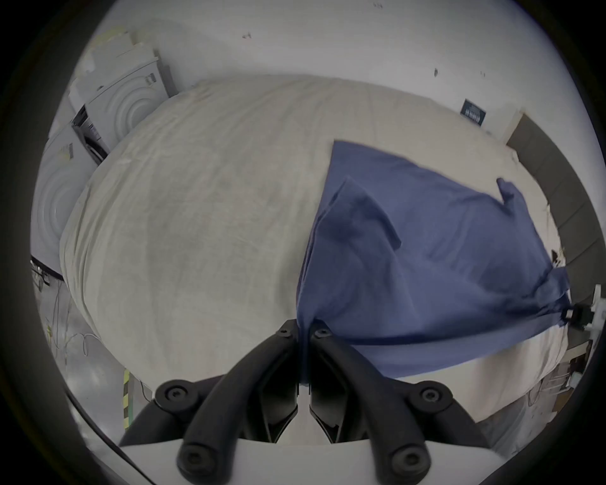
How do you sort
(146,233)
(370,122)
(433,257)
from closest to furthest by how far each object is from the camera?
1. (433,257)
2. (146,233)
3. (370,122)

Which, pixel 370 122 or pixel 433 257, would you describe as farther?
pixel 370 122

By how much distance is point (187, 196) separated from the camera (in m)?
0.244

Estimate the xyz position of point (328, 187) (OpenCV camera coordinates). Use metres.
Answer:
(0.036, -0.077, 0.243)

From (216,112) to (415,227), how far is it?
56.1 centimetres

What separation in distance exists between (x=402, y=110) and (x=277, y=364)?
0.674 metres

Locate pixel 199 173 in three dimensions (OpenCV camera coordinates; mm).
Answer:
(-181, -122, 266)

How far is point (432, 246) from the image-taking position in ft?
0.638

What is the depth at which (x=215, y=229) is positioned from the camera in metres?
0.218

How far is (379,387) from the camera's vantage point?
0.046 metres

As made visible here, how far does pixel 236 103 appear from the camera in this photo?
410 millimetres

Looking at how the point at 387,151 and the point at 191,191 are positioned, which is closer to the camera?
the point at 191,191

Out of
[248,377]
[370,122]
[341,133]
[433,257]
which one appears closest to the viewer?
[248,377]

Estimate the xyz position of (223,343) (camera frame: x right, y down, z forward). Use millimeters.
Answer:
(-84, 107, 159)

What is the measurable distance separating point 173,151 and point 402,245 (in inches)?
19.06

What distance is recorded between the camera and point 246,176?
0.257 m

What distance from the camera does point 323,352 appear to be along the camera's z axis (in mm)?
72

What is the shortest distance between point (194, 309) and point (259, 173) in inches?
8.29

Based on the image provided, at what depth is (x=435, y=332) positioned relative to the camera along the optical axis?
15.0cm

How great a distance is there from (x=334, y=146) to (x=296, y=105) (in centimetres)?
21.9

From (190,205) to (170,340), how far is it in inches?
7.56

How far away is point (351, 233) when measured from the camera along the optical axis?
0.643 ft

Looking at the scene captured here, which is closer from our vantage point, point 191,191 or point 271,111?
point 191,191
